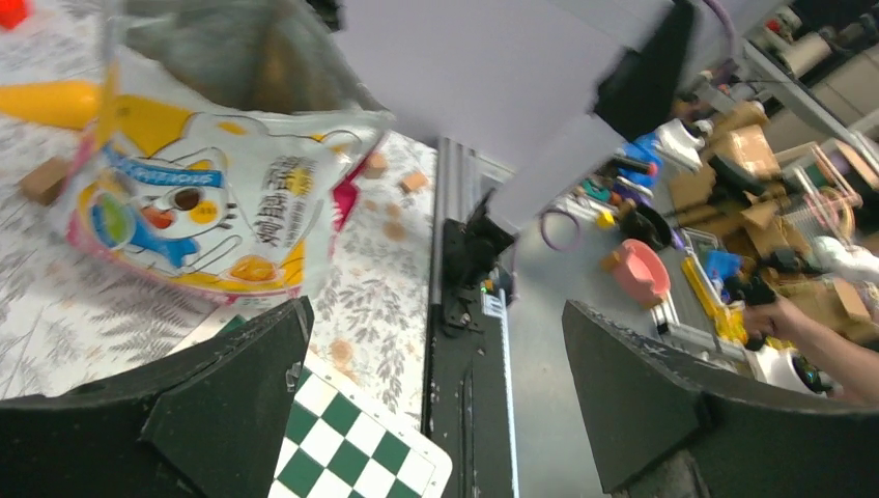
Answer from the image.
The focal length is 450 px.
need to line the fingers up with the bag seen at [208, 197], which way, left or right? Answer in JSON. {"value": "left"}
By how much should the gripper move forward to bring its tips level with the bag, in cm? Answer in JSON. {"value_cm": 19.1}
